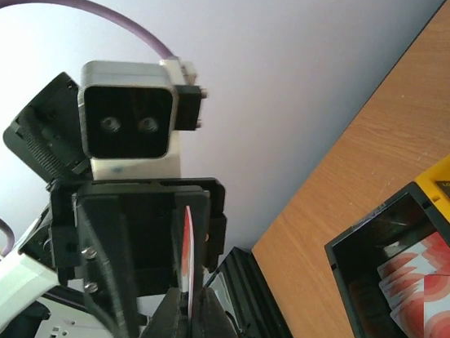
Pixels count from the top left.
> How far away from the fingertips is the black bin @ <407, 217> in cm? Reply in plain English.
The black bin @ <407, 217> lies roughly 33.9 centimeters from the fingertips.
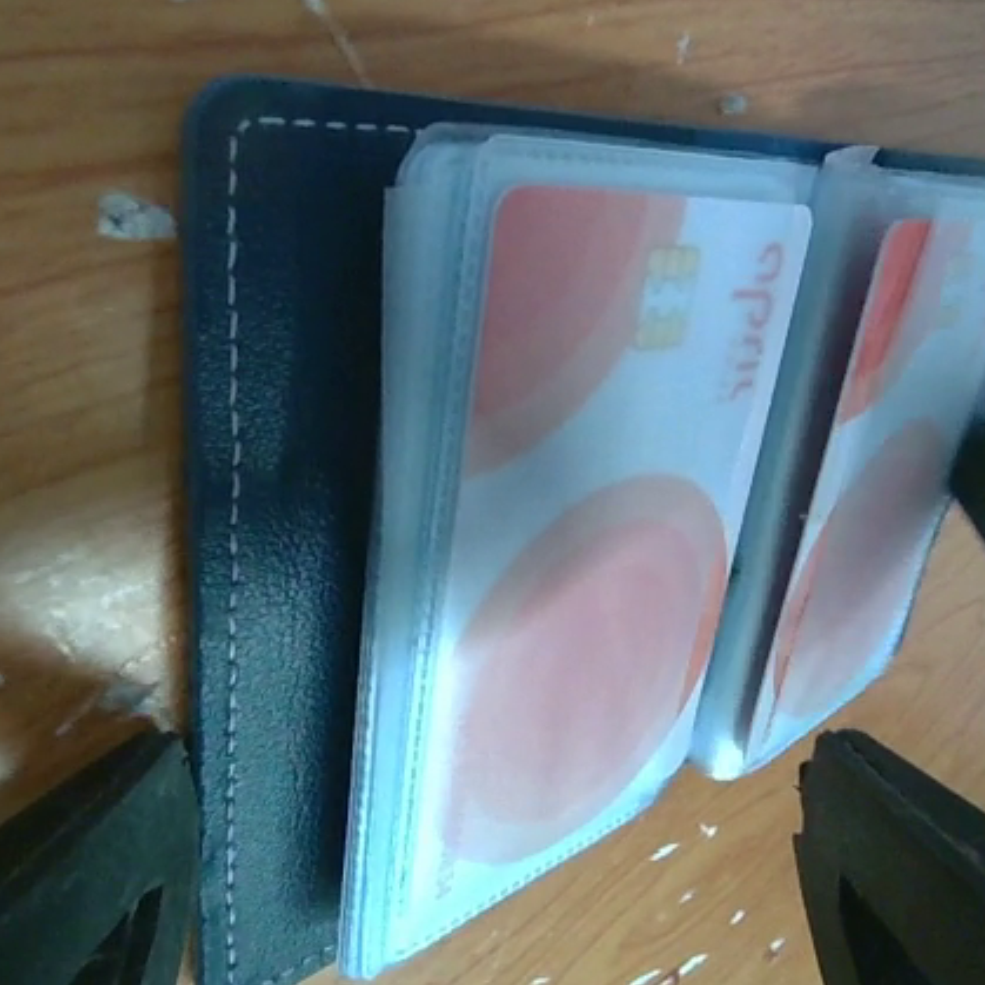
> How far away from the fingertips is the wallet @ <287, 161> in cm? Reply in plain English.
The wallet @ <287, 161> lies roughly 6.4 centimeters from the fingertips.
